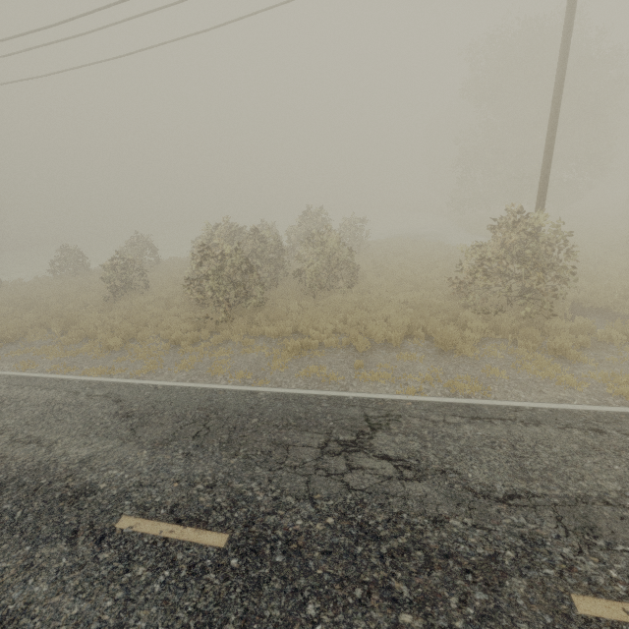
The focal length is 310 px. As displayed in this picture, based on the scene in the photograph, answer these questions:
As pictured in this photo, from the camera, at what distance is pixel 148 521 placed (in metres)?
4.65

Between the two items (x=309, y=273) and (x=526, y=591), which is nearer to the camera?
(x=526, y=591)

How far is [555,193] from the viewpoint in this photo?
27609mm

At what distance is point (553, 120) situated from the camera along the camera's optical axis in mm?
9531

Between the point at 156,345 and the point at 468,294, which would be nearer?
the point at 156,345

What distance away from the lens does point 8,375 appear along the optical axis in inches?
379

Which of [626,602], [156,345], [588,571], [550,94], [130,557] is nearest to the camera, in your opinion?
[626,602]

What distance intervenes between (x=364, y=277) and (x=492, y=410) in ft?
36.7

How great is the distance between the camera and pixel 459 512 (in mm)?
4391

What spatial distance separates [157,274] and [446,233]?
25549 millimetres

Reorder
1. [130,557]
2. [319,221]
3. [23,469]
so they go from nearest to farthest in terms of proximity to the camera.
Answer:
1. [130,557]
2. [23,469]
3. [319,221]

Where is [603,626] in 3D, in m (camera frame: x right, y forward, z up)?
(2.92, 3.17, -3.15)

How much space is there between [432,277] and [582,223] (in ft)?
69.1

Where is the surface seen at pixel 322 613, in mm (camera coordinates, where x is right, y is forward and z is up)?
(92, 3469, -3301)

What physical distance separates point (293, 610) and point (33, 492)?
4.86 metres

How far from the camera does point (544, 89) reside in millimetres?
25719

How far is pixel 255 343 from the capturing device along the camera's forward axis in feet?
35.0

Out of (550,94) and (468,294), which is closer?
(468,294)

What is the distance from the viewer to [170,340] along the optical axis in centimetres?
1103

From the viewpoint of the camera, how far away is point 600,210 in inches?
1291

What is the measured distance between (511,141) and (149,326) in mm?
34811

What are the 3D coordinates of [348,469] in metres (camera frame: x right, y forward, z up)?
(0.56, 5.23, -2.58)
